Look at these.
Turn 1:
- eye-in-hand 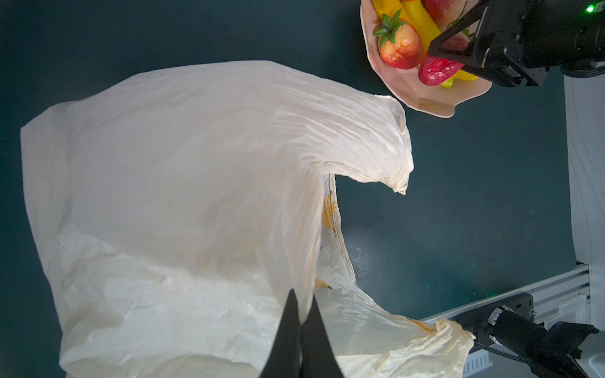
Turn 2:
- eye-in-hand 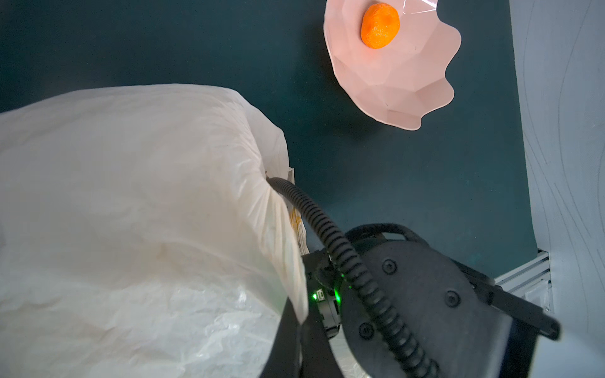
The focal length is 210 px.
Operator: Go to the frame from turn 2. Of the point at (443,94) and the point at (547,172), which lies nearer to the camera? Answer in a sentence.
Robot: That would be the point at (443,94).
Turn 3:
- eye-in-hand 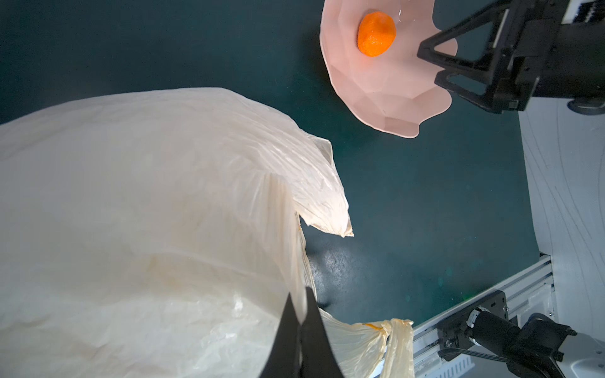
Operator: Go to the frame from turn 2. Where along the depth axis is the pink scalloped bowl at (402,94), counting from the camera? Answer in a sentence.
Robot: The depth is 35.2 centimeters.
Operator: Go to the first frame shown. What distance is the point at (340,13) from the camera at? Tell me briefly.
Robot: 32.8 centimeters from the camera.
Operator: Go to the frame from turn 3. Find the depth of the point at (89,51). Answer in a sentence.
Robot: The camera is 24.0 centimeters from the point at (89,51).
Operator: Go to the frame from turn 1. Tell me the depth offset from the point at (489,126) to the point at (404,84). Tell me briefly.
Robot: -7.4 centimeters, approximately.
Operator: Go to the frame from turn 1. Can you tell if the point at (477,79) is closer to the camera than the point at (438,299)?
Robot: yes
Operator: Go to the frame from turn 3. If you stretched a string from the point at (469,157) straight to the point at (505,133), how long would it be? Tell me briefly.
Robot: Roughly 13.2 centimeters.
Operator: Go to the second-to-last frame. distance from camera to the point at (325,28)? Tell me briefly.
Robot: Around 27.3 centimeters.
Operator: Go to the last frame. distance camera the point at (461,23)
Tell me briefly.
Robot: Approximately 20.6 centimeters.
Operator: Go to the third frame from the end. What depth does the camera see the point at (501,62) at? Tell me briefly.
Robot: 19.6 centimeters, roughly.
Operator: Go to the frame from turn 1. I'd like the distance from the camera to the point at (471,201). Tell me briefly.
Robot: 40.0 centimeters, roughly.
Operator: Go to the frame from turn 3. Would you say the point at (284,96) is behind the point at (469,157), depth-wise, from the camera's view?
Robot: no
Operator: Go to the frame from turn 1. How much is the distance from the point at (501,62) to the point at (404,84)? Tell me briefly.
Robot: Close to 14.3 centimeters.
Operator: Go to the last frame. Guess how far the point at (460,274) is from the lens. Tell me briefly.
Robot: Maybe 43.0 centimeters.
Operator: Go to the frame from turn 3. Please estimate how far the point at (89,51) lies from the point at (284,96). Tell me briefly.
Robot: About 23.0 centimeters.
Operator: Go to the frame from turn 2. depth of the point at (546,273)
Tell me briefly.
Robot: About 52.3 centimeters.
